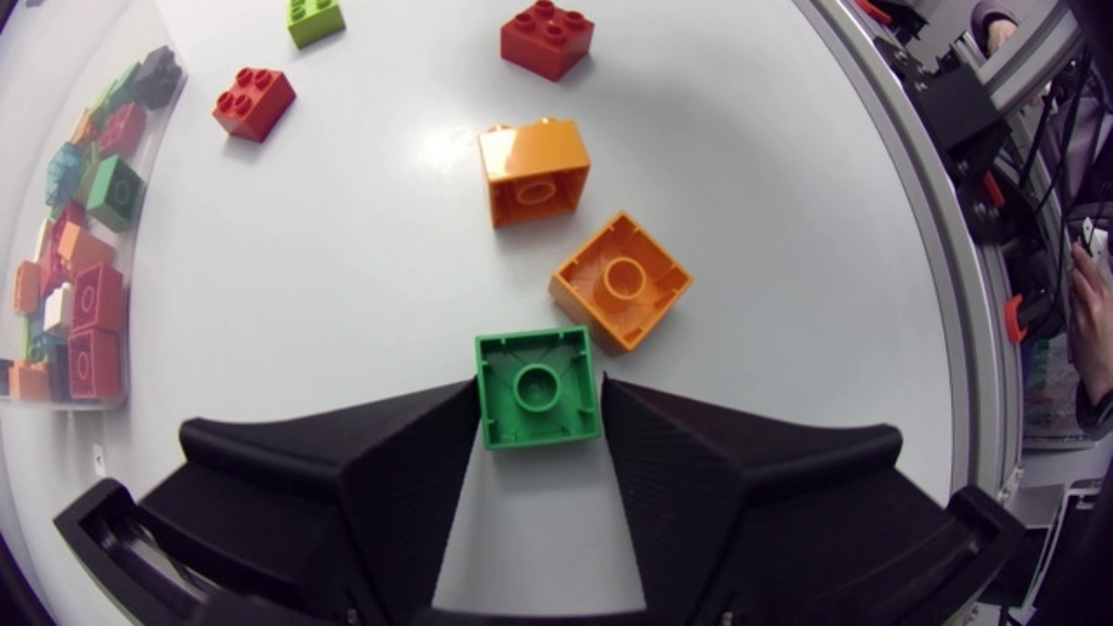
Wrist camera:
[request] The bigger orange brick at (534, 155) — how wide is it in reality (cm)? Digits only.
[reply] 3.1
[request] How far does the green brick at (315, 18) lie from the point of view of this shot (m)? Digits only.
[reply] 0.153
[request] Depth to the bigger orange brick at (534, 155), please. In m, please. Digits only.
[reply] 0.114
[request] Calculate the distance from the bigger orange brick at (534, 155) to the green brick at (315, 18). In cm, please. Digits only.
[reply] 16.6
